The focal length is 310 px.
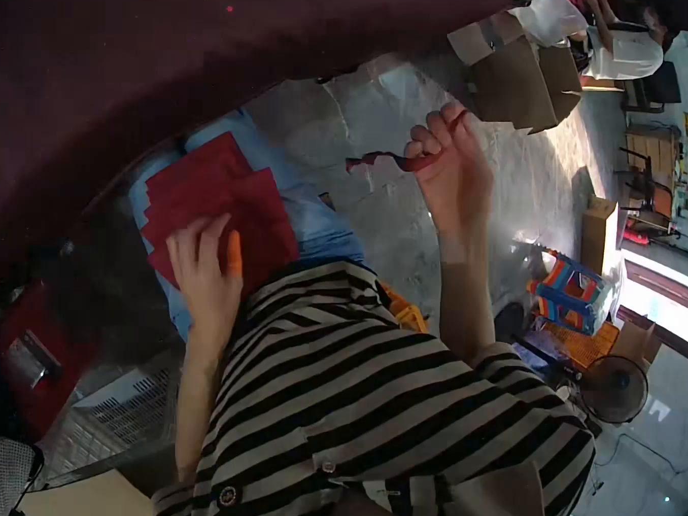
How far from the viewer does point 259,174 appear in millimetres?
385

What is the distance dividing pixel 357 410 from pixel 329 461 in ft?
0.153

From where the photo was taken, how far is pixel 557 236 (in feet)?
5.896

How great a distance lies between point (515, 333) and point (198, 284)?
2150mm

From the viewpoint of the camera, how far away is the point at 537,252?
1.770m

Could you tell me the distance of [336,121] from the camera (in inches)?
38.43

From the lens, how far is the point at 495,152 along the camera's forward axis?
4.460ft

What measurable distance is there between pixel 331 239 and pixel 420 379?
10.97 inches

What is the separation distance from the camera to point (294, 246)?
43.5 centimetres

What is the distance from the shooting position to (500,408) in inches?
7.87

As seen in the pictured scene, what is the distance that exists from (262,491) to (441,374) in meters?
0.171

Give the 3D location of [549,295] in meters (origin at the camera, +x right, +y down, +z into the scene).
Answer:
(1.452, 0.269, 1.813)

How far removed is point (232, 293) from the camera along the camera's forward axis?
1.078 ft

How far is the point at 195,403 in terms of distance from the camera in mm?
310

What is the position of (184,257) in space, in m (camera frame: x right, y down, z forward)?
(-0.167, 0.000, 0.299)

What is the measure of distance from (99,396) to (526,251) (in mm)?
2409

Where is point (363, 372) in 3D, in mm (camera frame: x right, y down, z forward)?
(19, 96, 250)
